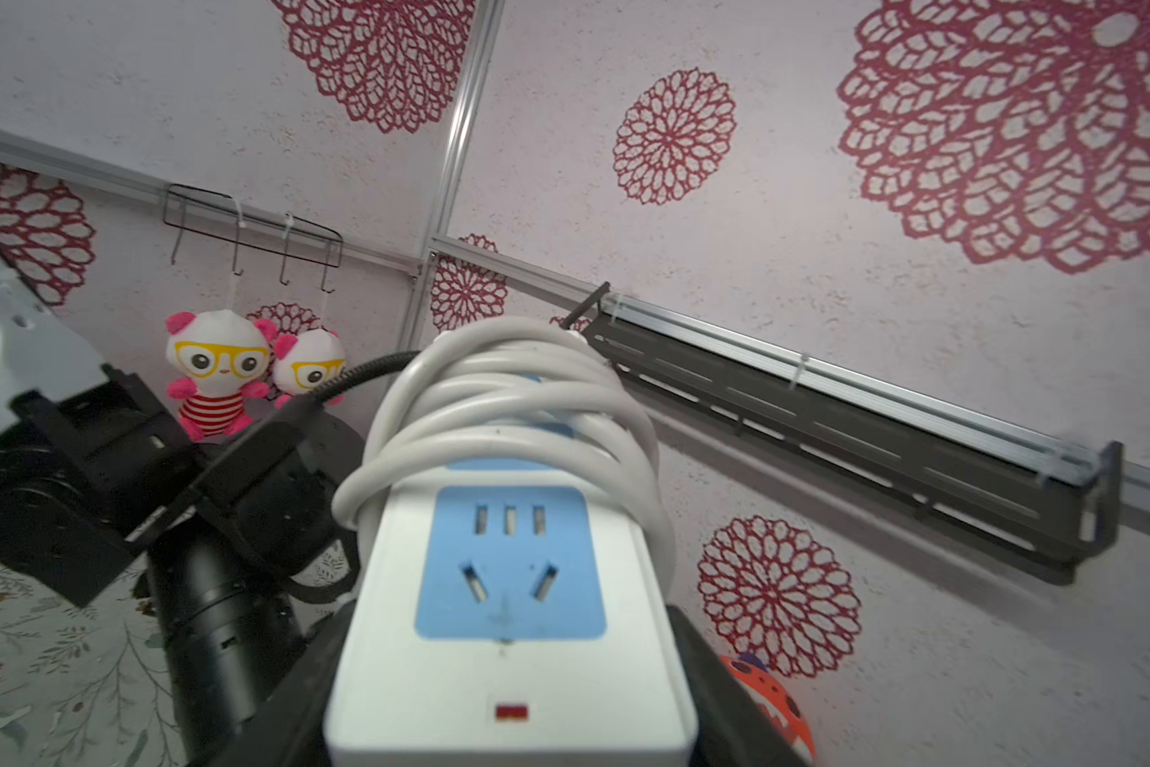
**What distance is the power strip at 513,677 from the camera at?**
~6.8 cm

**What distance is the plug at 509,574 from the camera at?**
~8.2 cm

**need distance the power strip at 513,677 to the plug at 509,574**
~1.6 cm

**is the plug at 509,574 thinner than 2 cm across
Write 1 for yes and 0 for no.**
0

